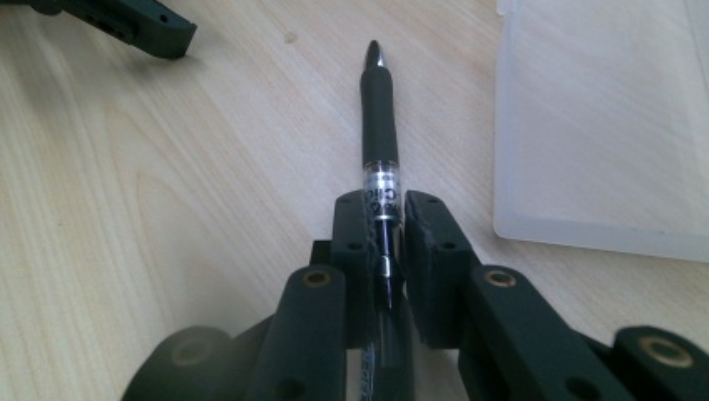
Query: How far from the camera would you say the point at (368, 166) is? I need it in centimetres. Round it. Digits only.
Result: 10
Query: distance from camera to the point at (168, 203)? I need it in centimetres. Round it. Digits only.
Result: 13
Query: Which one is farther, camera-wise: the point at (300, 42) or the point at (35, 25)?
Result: point at (35, 25)
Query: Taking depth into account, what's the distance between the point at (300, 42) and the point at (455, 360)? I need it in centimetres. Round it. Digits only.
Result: 13
